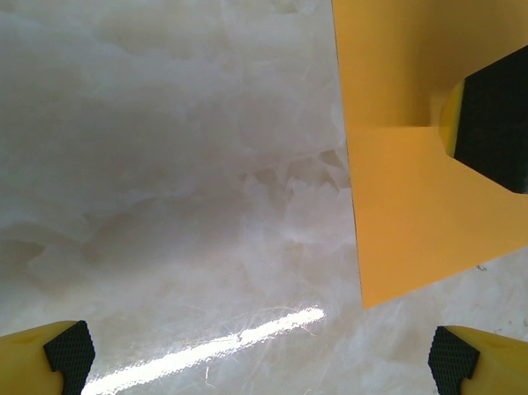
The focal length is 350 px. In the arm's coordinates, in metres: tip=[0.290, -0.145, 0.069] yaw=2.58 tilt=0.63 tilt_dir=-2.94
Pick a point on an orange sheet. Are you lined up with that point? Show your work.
Orange sheet: pixel (433, 219)
Spot straight below the gripper: (195, 292)
Offset right in the picture ≈ 0.145 m
Offset up in the picture ≈ 0.029 m
Picture right, in the arm's axes = (cos(yaw), sin(yaw)) = (cos(2.58), sin(2.58)) = (-0.846, 0.533)
Picture up, in the arm's axes = (-sin(yaw), cos(yaw)) = (-0.533, -0.846)
Move = offset right × picture right + offset up × picture up = 0.145 × (-0.846, 0.533) + 0.029 × (-0.533, -0.846) = (-0.138, 0.053) m
Target = tip + move = (0.290, -0.145) + (-0.138, 0.053) = (0.152, -0.092) m
Distance to move = √((-0.138)² + 0.053²) = 0.148 m
Lined up (within 0.02 m)? 0.148 ≥ 0.02, so no
